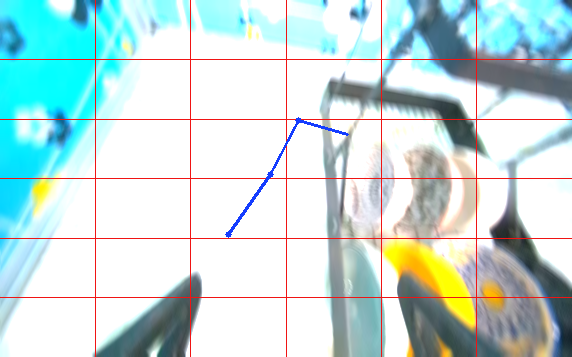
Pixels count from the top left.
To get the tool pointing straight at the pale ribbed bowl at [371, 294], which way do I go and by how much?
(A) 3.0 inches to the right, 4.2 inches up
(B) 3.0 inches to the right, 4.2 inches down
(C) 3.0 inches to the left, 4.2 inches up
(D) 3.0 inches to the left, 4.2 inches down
(B) 3.0 inches to the right, 4.2 inches down
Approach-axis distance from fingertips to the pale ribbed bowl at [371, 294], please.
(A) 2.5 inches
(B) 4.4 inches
(A) 2.5 inches
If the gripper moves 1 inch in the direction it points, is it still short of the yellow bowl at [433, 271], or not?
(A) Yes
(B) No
(A) Yes
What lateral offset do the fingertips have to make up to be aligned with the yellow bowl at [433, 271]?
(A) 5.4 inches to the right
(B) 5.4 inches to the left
(A) 5.4 inches to the right
